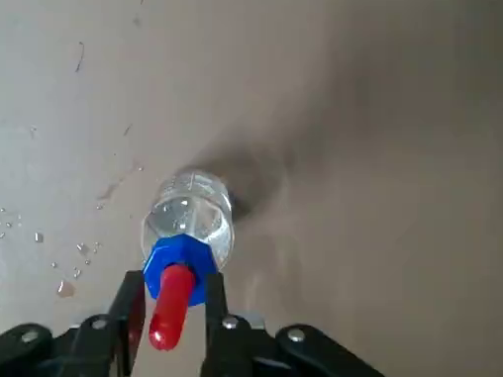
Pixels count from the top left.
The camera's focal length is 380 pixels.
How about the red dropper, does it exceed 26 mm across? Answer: No
